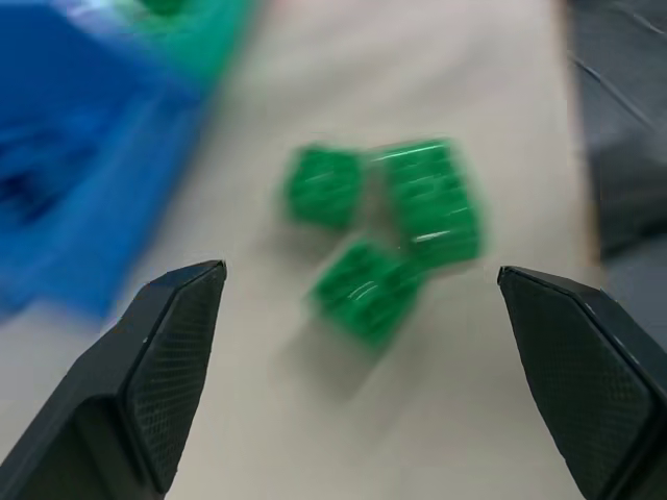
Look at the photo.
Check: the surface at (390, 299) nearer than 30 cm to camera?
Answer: yep
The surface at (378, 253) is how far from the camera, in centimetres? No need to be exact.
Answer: 17 cm
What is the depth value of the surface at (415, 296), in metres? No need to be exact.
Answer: 0.16 m
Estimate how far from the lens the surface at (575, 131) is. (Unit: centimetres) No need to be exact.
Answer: 20 cm
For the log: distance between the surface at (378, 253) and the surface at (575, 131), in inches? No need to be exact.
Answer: 5 in
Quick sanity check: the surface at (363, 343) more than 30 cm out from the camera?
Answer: nope
